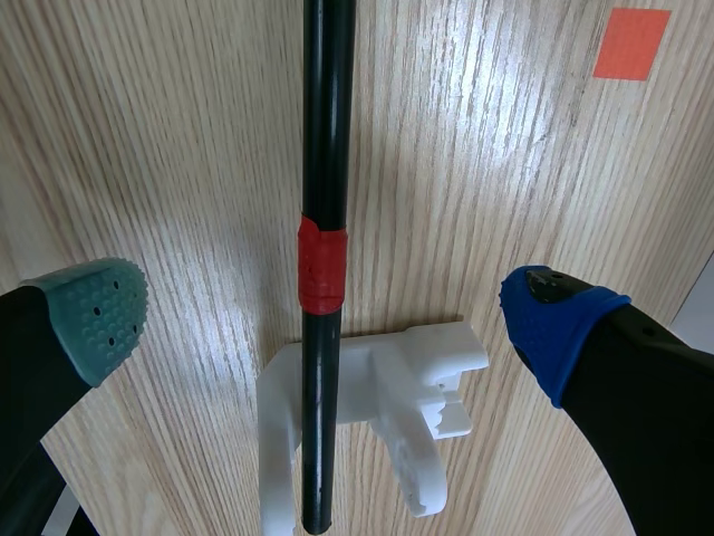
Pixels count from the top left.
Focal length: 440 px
Is it pixel x=674, y=74 or pixel x=57, y=340 that's farther from the camera? -> pixel x=674, y=74
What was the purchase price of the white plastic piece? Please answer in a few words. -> The photo cannot show that.
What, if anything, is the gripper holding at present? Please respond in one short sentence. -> The gripper is not holding anything.
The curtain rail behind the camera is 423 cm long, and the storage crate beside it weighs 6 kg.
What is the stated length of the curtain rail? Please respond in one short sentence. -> The curtain rail is stated to be 423 cm long.
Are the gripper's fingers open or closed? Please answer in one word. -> Open
Quick one: depth of the white holder at x=391, y=390 in meters? -> 0.16
